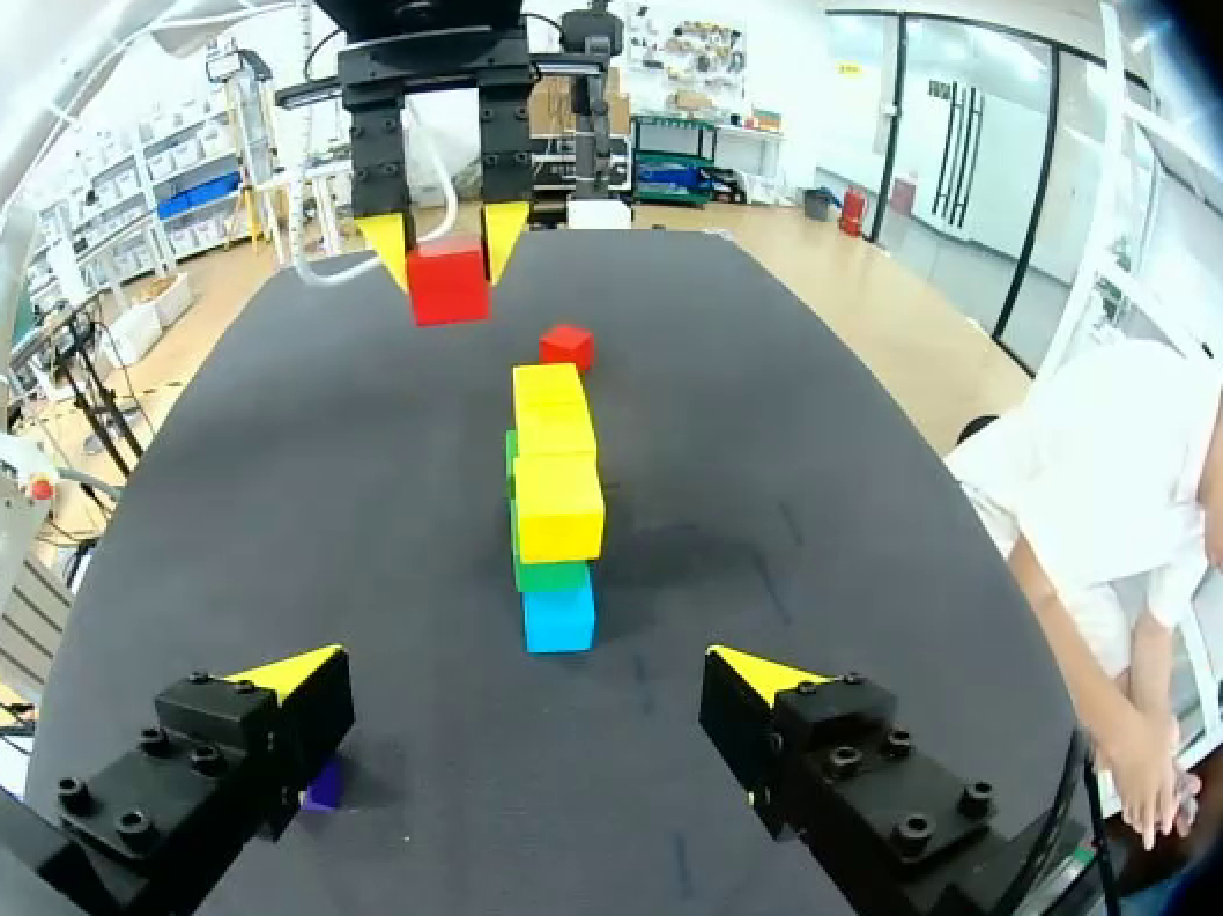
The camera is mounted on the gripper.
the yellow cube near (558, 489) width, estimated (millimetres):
30
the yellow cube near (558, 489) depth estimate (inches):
6.9
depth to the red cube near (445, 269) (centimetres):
18.0
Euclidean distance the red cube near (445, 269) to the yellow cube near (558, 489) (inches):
3.9
